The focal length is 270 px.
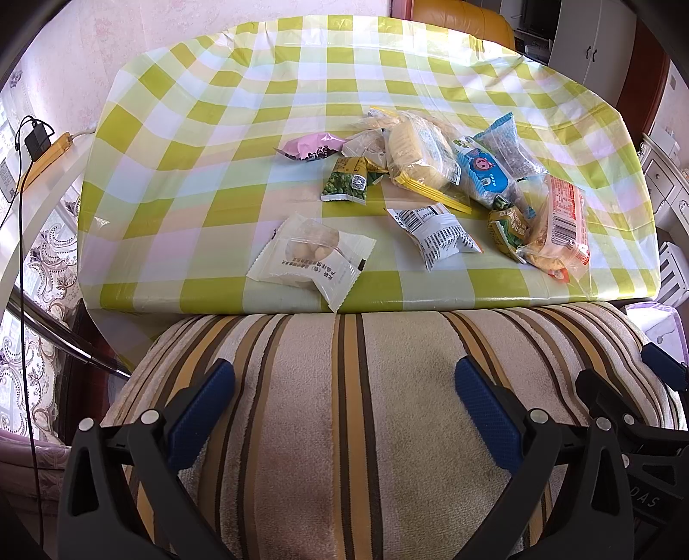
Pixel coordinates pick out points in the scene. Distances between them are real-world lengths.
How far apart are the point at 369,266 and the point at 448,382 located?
0.357 ft

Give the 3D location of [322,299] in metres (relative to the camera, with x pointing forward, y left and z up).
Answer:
(0.180, 0.015, -0.009)

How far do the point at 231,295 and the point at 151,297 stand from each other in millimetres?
79

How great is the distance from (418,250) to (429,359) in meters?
0.107

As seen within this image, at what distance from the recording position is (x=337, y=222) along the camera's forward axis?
0.216 meters

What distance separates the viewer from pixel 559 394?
89 mm

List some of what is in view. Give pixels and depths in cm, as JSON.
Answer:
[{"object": "striped cushion", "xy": [345, 409], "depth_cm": 9.7}, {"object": "table", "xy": [215, 86], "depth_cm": 32.8}, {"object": "desk", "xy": [207, 108], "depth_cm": 31.3}]

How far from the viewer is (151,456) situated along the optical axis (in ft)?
0.148

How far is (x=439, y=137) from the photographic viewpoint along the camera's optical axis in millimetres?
210

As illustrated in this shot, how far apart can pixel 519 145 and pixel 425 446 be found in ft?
1.009

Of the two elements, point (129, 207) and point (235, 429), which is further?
point (129, 207)

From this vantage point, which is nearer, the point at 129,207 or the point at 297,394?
the point at 297,394

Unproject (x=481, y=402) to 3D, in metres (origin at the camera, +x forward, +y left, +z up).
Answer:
(0.081, -0.050, -0.043)

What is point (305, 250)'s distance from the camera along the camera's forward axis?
17.8 centimetres

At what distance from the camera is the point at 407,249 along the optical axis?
0.662 feet

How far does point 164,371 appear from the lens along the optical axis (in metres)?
0.119

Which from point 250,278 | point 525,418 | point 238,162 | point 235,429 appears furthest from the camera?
point 238,162

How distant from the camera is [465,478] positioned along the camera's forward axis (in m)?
0.068
